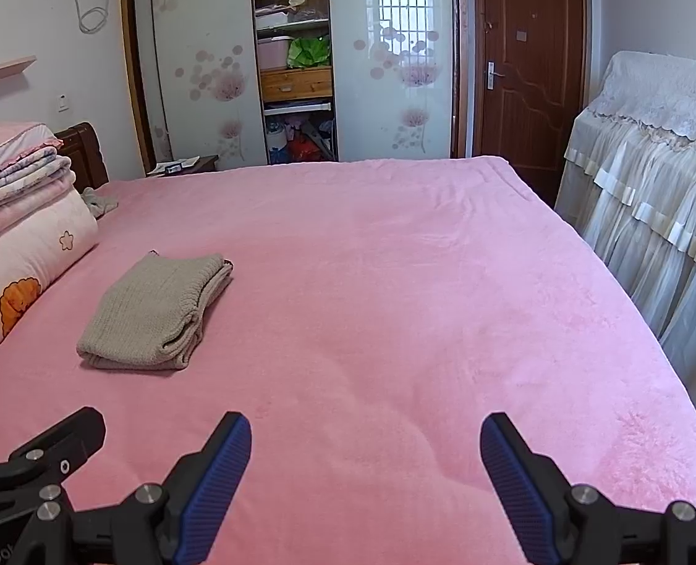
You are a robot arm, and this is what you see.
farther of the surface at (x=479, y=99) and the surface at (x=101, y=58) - The surface at (x=479, y=99).
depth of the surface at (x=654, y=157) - 0.96 m.
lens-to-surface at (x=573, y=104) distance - 2.29 m.
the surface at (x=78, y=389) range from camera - 0.53 m.
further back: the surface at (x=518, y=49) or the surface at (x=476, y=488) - The surface at (x=518, y=49).
